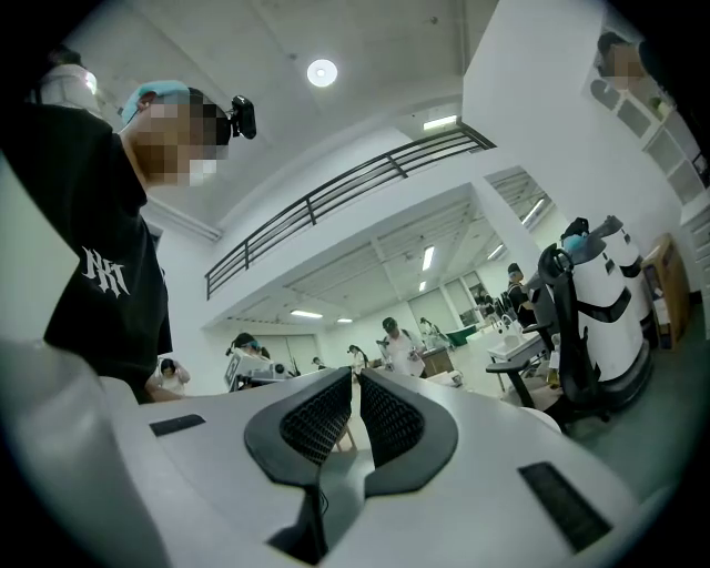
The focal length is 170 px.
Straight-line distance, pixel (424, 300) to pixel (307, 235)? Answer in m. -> It comes to 5.485 m.
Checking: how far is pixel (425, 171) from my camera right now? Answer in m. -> The camera is 1.845 m from pixel (425, 171).
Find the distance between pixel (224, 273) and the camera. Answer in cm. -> Estimated at 309.2 cm.
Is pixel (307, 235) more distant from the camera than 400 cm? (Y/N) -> N
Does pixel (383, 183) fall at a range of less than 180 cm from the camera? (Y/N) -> N
